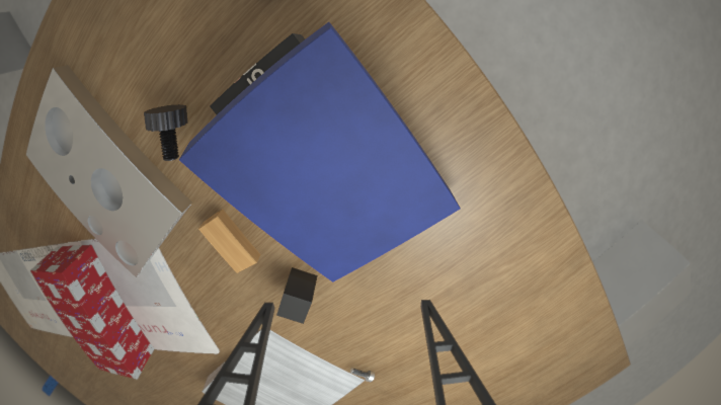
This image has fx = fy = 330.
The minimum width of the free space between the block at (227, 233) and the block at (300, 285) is 3.3 centimeters.
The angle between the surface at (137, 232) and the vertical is 90 deg.
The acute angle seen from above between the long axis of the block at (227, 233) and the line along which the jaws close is 60 deg.
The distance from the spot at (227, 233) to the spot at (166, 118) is 11.9 centimeters.
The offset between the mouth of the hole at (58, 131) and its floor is 1.2 centimeters.
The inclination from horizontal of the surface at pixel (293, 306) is 0 deg.
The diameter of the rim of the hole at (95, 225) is 2.5 centimeters.
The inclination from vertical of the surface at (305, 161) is 75 deg.
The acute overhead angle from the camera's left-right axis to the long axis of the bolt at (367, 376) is 29 deg.
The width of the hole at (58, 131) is 5.3 centimeters.
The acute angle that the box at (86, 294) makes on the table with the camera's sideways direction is 82 deg.
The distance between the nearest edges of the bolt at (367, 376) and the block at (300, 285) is 12.9 centimeters.
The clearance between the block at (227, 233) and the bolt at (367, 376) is 19.6 centimeters.
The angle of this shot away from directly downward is 26 deg.
